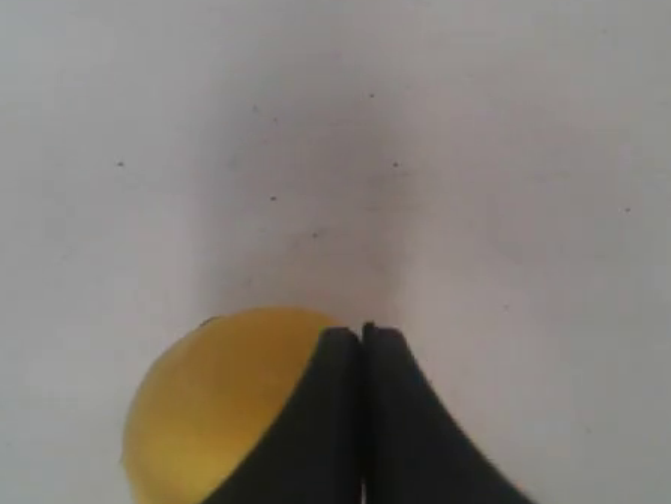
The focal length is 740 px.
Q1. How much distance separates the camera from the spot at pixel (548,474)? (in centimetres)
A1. 19.0 centimetres or so.

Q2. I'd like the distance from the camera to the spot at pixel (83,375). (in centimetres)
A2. The depth is 22.9 centimetres.

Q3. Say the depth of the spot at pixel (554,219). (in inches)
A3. 7.8 inches or so.

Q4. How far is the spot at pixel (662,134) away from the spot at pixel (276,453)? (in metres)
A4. Estimated: 0.155 metres.

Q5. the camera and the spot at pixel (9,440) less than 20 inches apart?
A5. Yep.

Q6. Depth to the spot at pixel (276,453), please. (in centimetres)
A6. The camera is 8.3 centimetres from the spot at pixel (276,453).

